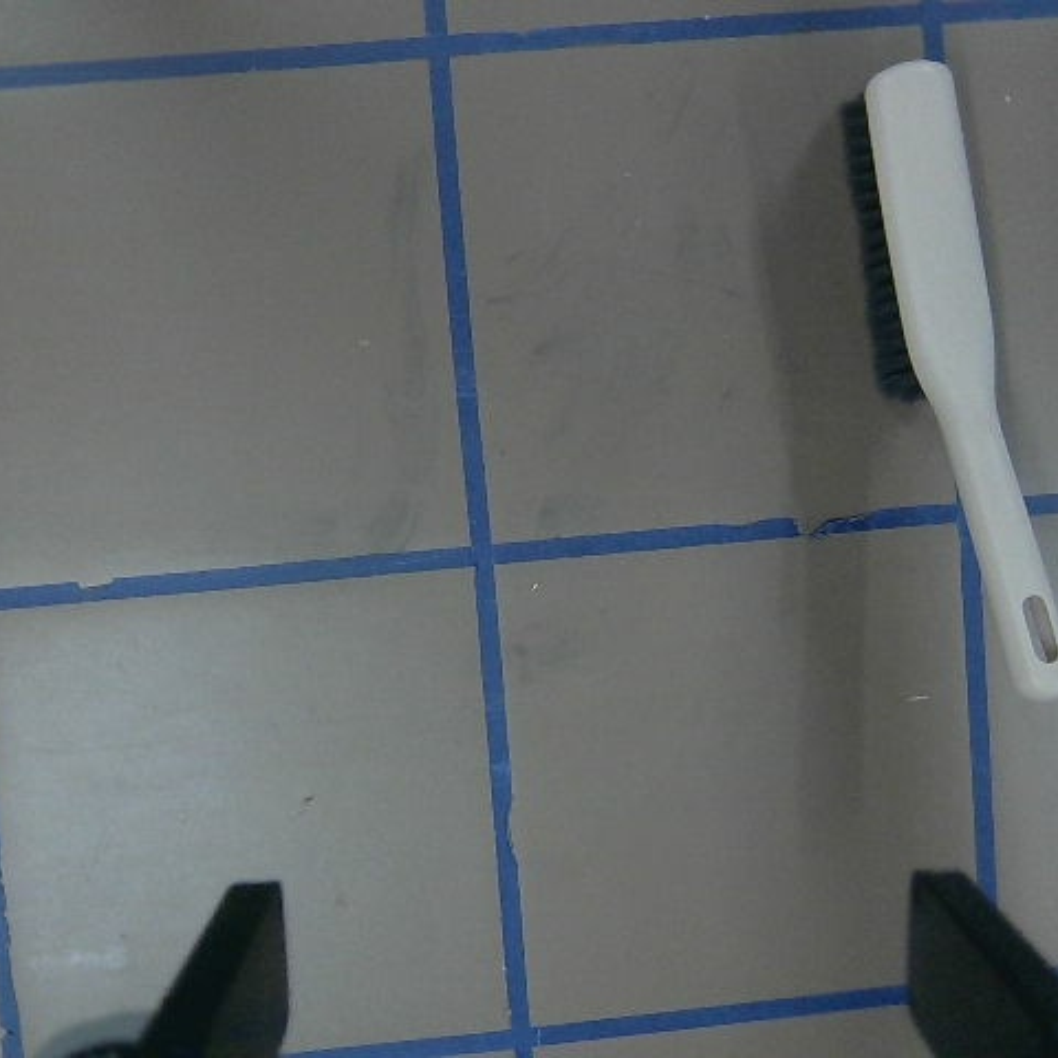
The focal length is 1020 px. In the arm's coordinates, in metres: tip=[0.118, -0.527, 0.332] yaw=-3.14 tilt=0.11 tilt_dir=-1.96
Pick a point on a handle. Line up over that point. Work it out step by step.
Handle: at (1023, 607)
Going straight down, the gripper lands at: (515, 656)
Error right in the picture ~ 0.209 m
Error up in the picture ~ 0.026 m
Picture right, in the arm's axes = (cos(yaw), sin(yaw)) = (cos(-3.14), sin(-3.14)) = (-1.000, -0.002)
Picture up, in the arm's axes = (-sin(yaw), cos(yaw)) = (0.002, -1.000)
Move = error right * picture right + error up * picture up = 0.209 * (-1.000, -0.002) + 0.026 * (0.002, -1.000) = (-0.209, -0.026) m
New position = tip + move = (0.118, -0.527) + (-0.209, -0.026) = (-0.091, -0.553) m
Length of the move = sqrt((-0.209)**2 + (-0.026)**2) = 0.211 m
Already lined up (within 0.02 m)? 0.211 >= 0.02, so no
